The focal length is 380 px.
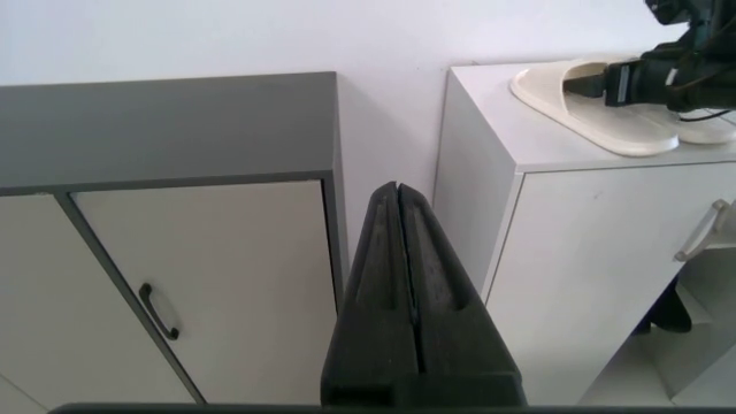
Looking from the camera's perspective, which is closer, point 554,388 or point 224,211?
point 224,211

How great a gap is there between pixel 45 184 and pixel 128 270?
122 mm

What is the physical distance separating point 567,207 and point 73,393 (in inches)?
30.13

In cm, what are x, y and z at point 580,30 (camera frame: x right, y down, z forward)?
(31.3, -27.0, 54.4)

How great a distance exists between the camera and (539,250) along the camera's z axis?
0.436m

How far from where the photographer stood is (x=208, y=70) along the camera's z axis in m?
0.549

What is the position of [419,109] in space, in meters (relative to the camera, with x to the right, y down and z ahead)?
(0.084, -0.170, 0.612)

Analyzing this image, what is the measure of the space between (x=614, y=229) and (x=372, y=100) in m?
0.382

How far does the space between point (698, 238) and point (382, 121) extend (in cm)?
45.0

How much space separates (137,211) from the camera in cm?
36.9

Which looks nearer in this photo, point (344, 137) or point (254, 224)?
point (254, 224)

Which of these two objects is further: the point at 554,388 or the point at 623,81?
the point at 554,388

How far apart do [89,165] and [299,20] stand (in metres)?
0.322

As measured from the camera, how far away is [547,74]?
0.485m

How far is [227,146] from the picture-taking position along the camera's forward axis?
1.289 ft

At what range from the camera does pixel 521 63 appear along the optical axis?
56.8 centimetres

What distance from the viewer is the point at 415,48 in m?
0.550

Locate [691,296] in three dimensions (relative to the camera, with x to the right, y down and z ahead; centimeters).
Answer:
(63.0, 16.1, 71.8)

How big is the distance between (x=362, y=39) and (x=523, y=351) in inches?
21.13

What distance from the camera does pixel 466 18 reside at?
527mm

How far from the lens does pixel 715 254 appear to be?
672 mm
